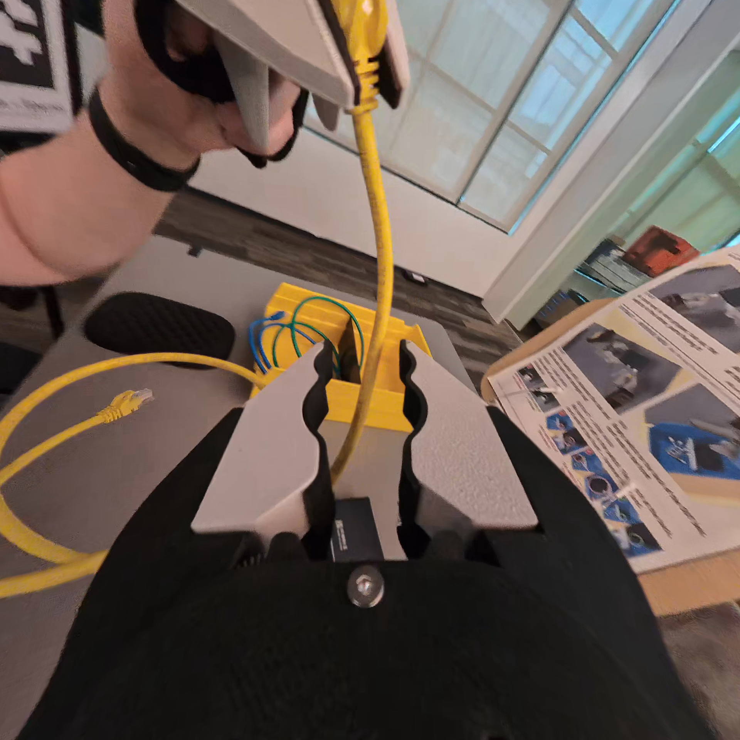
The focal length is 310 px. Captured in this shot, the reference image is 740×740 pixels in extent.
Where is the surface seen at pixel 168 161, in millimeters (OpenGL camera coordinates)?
(-134, 139, -207)

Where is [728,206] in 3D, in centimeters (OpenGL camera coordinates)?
(404.5, 185.2, -350.5)

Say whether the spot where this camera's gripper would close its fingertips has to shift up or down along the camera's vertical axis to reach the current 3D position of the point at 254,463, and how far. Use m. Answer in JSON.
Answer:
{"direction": "down", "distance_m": 0.035}

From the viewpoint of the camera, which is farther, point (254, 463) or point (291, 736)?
point (254, 463)

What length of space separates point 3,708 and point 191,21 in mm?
409

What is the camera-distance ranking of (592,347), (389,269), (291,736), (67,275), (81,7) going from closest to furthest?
1. (291,736)
2. (389,269)
3. (67,275)
4. (592,347)
5. (81,7)

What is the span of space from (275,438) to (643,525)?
0.410 m

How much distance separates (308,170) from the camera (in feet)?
8.189

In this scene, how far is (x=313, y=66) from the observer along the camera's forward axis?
0.255 feet

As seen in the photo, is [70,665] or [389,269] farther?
[389,269]

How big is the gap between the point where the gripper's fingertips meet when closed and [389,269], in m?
0.046

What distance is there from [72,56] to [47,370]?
671mm

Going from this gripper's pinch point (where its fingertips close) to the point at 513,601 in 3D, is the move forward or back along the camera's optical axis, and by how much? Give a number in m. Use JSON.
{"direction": "back", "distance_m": 0.106}

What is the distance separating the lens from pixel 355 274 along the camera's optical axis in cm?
275.2

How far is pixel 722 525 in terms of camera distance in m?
0.282

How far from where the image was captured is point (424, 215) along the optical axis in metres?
2.918

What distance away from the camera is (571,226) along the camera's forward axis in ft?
9.379

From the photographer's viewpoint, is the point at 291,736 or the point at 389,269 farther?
the point at 389,269

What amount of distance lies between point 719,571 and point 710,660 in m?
2.009

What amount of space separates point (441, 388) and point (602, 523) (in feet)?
0.172

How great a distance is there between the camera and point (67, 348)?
0.399 m

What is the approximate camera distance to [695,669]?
1.334 meters

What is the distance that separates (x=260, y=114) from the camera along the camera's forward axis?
11.3 cm

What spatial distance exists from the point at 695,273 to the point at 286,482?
0.547m

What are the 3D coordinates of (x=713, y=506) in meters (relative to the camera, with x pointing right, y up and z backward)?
(0.321, -0.128, -0.291)

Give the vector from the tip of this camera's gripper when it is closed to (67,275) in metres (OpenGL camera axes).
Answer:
(-0.297, 0.082, -0.152)

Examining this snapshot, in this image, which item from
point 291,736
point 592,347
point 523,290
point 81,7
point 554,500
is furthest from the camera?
point 523,290
